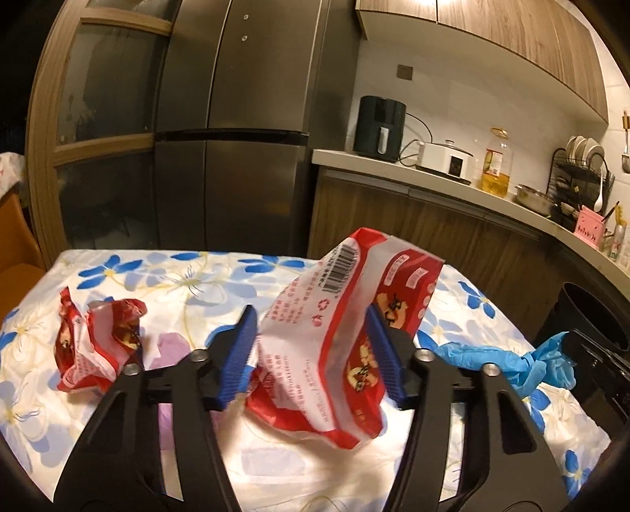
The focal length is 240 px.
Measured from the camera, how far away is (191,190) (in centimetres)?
83.5

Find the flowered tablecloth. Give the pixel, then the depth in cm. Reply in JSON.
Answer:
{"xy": [177, 284], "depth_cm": 25.7}

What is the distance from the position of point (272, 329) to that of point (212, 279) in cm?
19.1

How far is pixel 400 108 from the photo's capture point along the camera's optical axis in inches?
36.37

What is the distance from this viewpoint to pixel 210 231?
874 millimetres

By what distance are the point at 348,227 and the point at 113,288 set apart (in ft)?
2.444

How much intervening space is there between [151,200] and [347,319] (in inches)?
47.43

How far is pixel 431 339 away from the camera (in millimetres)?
233

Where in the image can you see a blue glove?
(508, 358)

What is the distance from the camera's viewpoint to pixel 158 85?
2.482 ft

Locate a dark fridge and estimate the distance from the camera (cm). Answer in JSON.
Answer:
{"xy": [236, 130], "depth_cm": 68.9}

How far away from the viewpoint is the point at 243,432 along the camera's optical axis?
0.121 m

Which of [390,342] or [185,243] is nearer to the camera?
[390,342]

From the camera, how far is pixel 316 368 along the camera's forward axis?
0.372 feet

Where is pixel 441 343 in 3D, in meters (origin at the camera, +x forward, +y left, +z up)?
(0.227, -0.146, -0.104)

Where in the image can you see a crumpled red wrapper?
(95,347)

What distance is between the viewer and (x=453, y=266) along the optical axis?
770mm

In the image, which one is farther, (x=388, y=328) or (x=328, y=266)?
(x=328, y=266)

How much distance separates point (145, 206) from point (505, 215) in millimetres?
1537

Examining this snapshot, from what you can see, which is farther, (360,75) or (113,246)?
(360,75)

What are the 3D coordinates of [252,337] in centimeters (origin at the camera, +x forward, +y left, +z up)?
(10.3, 2.7, -4.0)
